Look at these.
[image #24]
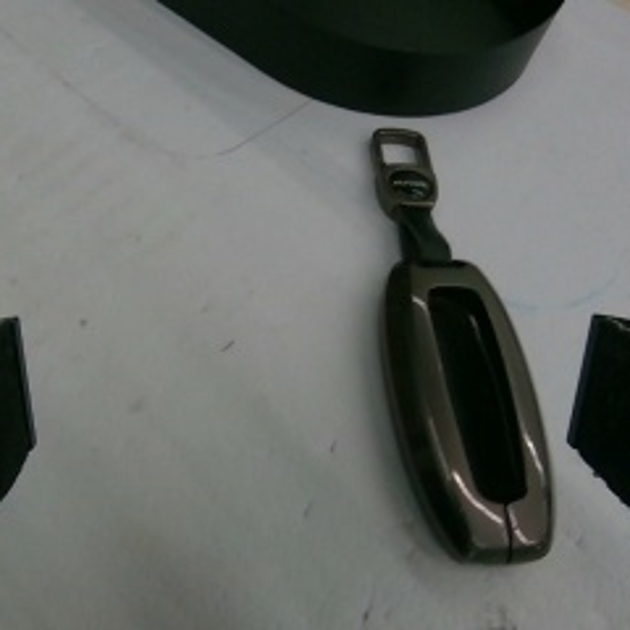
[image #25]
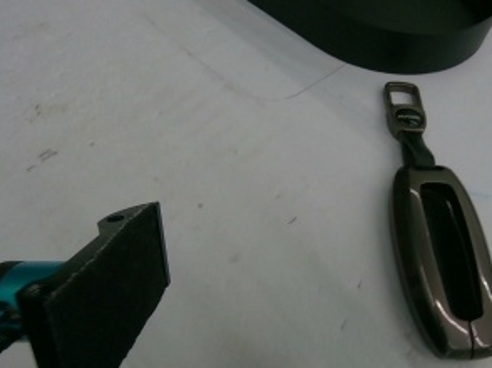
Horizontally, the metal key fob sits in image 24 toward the right.
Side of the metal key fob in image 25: right.
